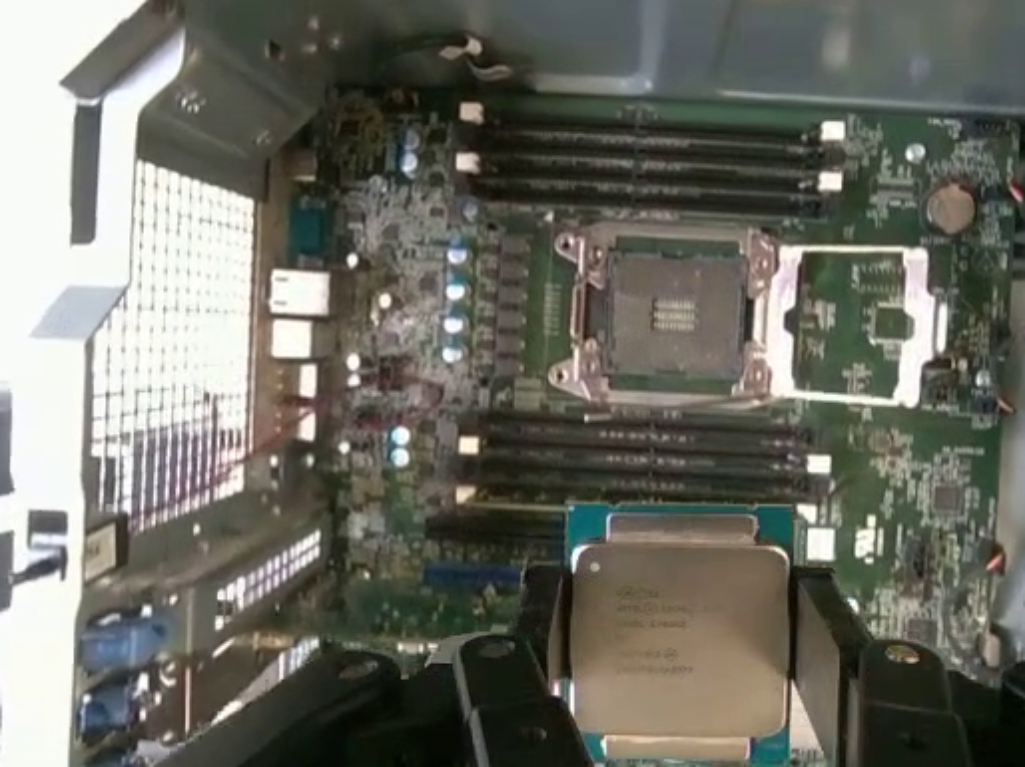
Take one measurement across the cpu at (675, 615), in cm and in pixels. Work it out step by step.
Physical size ≈ 4.8 cm
Edges: (670, 758), (680, 513)
Apparent size = sqrt((680 - 670)^2 + (758 - 513)^2) = 245 px
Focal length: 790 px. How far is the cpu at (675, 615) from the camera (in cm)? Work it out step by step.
Distance from the camera = focal length * physical size / apparent size = 790 * 4.8 / 245 = 15.5 cm
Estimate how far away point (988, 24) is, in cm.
24.3
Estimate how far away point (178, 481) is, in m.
0.256
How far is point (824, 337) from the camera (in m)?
0.336
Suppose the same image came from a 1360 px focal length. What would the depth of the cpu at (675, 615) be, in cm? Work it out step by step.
Distance from the camera = focal length * physical size / apparent size = 1360 * 4.8 / 245 = 26.6 cm
